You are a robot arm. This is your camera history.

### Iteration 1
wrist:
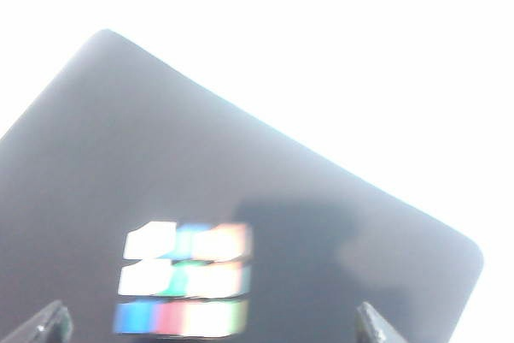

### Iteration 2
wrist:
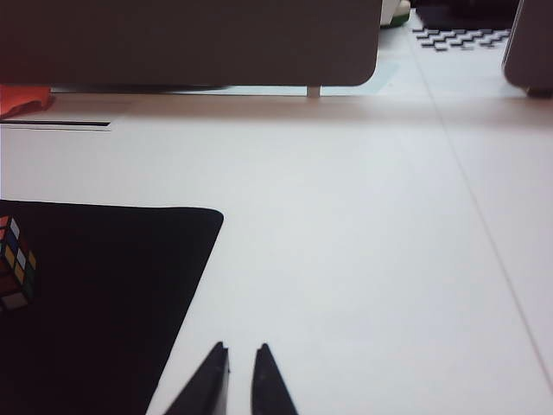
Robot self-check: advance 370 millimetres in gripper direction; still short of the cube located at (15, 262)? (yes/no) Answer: no
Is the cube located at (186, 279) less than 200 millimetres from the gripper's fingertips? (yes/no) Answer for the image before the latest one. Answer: yes
